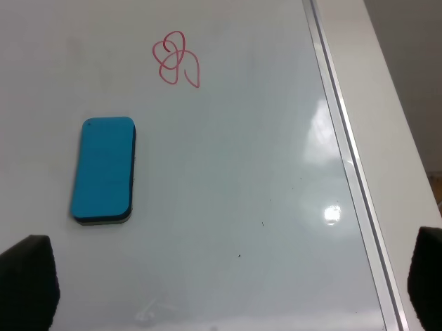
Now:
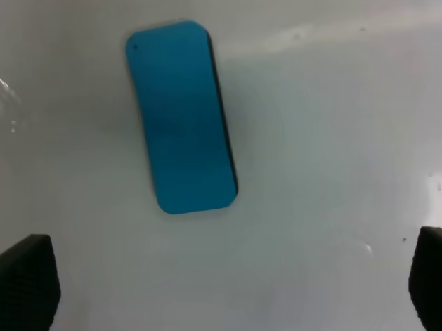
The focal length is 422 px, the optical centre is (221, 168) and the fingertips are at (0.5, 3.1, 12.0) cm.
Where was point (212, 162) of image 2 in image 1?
[117, 190]
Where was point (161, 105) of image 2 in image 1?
[94, 154]
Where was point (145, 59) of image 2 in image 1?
[93, 130]
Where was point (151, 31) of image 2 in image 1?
[102, 118]
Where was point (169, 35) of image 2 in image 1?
[112, 121]
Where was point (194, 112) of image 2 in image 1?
[114, 161]
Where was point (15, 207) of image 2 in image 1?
out of view
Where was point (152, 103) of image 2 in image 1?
[89, 153]
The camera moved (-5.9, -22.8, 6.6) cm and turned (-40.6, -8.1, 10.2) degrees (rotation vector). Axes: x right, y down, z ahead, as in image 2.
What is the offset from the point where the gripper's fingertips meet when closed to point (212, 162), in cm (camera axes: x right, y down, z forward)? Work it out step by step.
Match in image 1: (117, 190)
Lens distortion: small
With the camera's turn undone = (117, 190) rotated by (40.6, 8.1, -10.2) degrees = (139, -132)
Parallax in y = -132 - 162 = -294 px
Pixels from centre = -132 - 168 = -300 px
Depth = (focal length * move down - pixels from centre * move ahead) / parallax = (422 * (-22.8) - (-300) * 6.6) / (-294) = (-9621.6 - (-1980)) / (-294) = -7641.6 / (-294) = 26.0 cm
Right of the camera = (x - centre x) * depth / focal length = (212 - 221) * 26.0 / 422 = -0.6 cm
Down from the camera = (y - centre y) * depth / focal length = (162 - 168) * 26.0 / 422 = -0.4 cm
Offset = (right, down, depth) - fingertips = (-0.6, -0.4, 26.0) - (0.5, 3.1, 12.0) = (-1.1, -3.5, 14.0) cm
Between the fingers? no
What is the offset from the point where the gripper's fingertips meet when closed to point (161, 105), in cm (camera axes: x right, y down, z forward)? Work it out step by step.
Match in image 1: (94, 154)
Lens distortion: small
With the camera's turn undone = (94, 154) rotated by (40.6, 8.1, -10.2) degrees = (97, -179)
Parallax in y = -179 - 105 = -284 px
Pixels from centre = -179 - 168 = -347 px
Depth = (focal length * move down - pixels from centre * move ahead) / parallax = (422 * (-22.8) - (-347) * 6.6) / (-284) = (-9621.6 - (-2290.2)) / (-284) = -7331.4 / (-284) = 25.8 cm
Right of the camera = (x - centre x) * depth / focal length = (161 - 221) * 25.8 / 422 = -3.7 cm
Down from the camera = (y - centre y) * depth / focal length = (105 - 168) * 25.8 / 422 = -3.9 cm
Offset = (right, down, depth) - fingertips = (-3.7, -3.9, 25.8) - (0.5, 3.1, 12.0) = (-4.2, -7.0, 13.8) cm
Between the fingers? no
